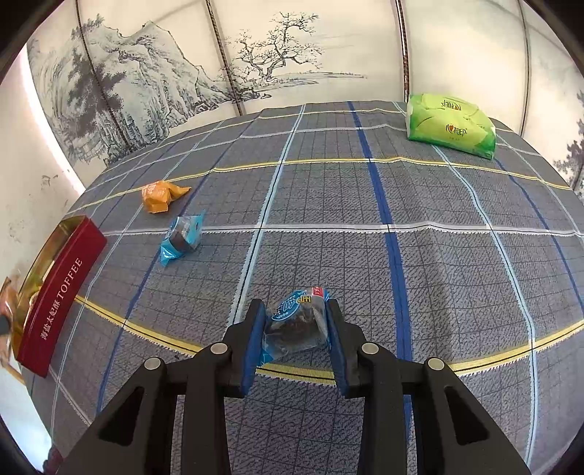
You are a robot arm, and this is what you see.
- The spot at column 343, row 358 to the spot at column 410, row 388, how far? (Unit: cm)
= 2.9
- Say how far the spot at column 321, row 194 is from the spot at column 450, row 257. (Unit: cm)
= 12.4
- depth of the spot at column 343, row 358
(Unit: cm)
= 7.4
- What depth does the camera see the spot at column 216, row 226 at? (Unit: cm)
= 20.2
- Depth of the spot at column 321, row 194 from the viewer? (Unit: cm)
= 20.2
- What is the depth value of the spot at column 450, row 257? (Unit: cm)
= 13.3
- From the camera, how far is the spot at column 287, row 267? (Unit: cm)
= 15.6
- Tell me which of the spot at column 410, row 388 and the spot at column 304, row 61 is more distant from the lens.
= spot at column 304, row 61
